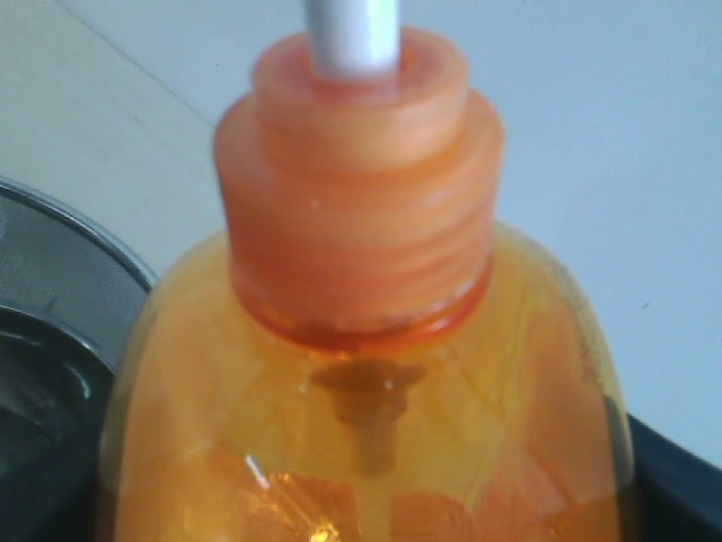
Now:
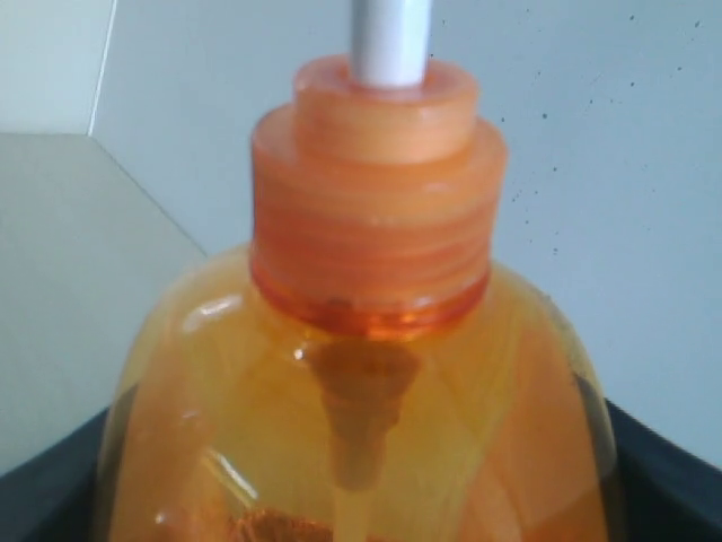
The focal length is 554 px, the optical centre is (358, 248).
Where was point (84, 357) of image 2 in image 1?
out of view
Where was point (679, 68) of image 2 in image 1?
out of view
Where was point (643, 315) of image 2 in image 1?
out of view
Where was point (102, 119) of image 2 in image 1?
out of view
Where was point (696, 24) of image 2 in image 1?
out of view
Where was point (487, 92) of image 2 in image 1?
out of view
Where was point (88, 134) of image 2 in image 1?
out of view
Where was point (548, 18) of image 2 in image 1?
out of view
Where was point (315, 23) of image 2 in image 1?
out of view
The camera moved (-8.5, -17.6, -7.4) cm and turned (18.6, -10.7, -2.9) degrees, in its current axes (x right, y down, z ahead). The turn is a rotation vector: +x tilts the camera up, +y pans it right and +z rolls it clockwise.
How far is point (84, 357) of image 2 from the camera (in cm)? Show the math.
Match in image 1: out of view, so can't triangulate
Estimated depth ~ 51.2 cm
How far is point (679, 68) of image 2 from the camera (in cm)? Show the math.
Match in image 1: out of view, so can't triangulate
Estimated depth ~ 36.3 cm
